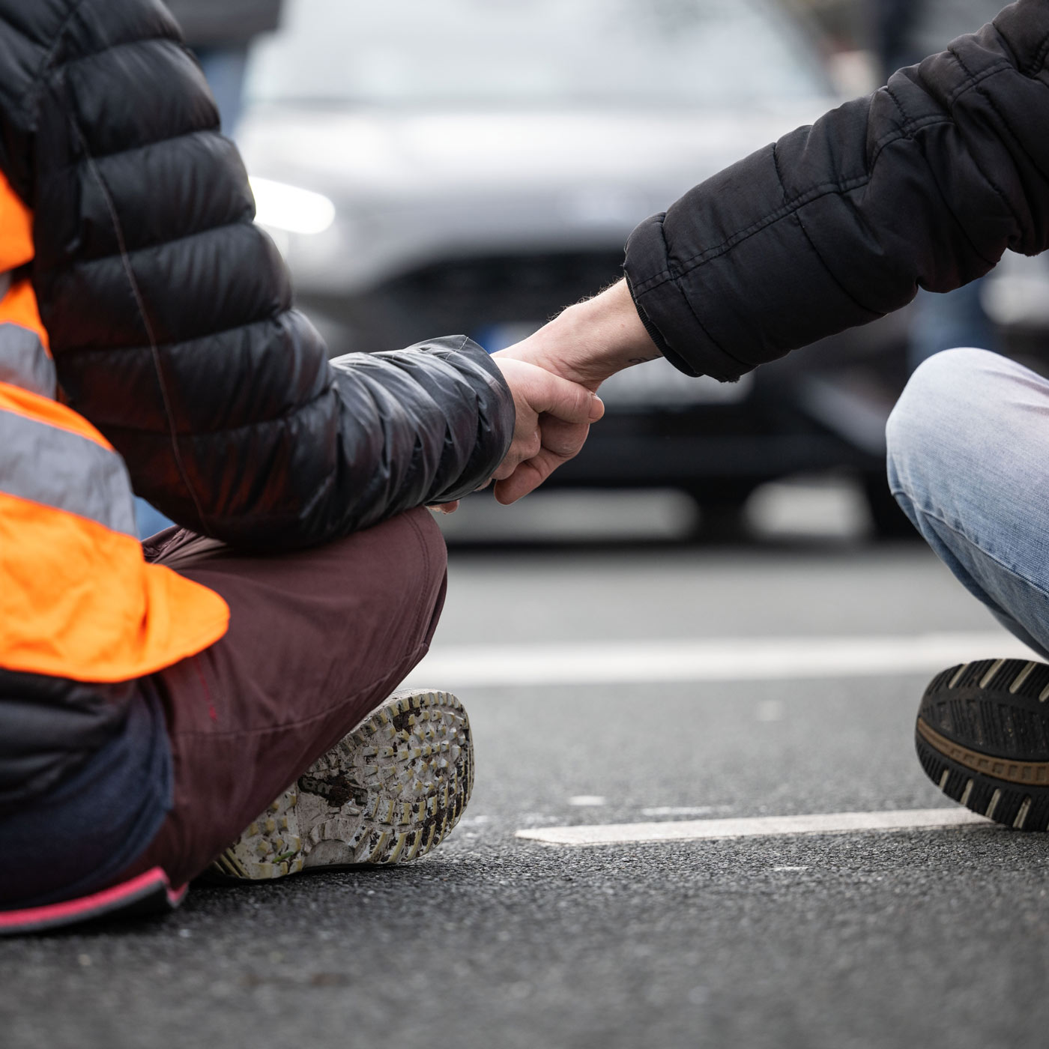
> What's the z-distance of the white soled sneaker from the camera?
roughly 1.92 m
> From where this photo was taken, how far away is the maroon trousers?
roughly 1.76 m
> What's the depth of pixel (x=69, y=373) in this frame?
roughly 1.68 m
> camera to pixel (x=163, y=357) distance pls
roughly 1.67 m
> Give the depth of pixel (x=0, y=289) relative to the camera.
roughly 1.64 m
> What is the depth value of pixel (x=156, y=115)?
roughly 1.65 m
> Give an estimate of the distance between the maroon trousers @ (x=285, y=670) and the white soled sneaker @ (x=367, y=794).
roughly 0.20 m
